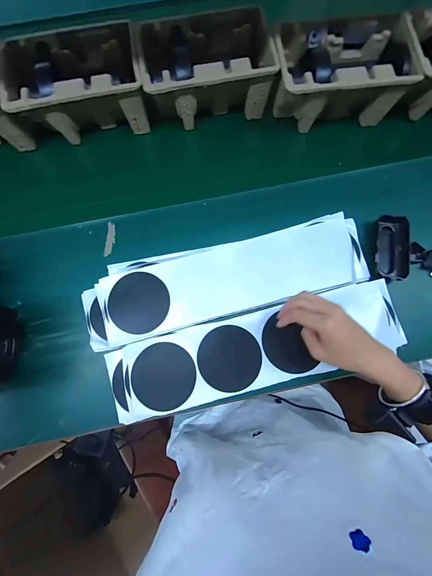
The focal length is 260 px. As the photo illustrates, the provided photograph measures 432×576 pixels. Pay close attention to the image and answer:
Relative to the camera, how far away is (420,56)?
41.3 centimetres

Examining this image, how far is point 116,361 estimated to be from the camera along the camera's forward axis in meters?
0.399

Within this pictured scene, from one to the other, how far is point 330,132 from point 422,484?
1.858ft

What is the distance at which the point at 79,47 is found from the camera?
431mm

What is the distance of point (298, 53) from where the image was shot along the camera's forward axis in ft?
1.525

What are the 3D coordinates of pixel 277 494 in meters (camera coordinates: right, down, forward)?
(0.055, 0.183, 0.237)

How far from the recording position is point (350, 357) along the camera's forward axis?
32.4 centimetres

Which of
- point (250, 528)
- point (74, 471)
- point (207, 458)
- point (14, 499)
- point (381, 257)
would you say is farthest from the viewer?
point (74, 471)

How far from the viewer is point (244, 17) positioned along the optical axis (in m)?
0.429

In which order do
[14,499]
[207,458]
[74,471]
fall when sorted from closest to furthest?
1. [207,458]
2. [14,499]
3. [74,471]

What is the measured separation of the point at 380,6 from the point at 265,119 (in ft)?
2.018

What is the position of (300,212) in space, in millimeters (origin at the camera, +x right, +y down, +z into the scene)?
(193, -173, 593)

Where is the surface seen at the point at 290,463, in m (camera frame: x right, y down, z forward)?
(0.074, 0.174, 0.263)

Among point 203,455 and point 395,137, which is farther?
point 395,137

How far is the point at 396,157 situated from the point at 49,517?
1269mm

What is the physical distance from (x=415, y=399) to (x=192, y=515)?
28.6 cm

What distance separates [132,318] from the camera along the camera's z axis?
404 millimetres

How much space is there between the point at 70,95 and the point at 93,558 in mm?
1169

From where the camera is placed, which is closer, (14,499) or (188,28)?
(188,28)

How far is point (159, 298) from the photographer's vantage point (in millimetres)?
408

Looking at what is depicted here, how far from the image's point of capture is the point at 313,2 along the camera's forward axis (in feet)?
2.488

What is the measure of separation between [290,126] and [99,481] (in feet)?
4.016

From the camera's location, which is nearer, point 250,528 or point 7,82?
point 250,528
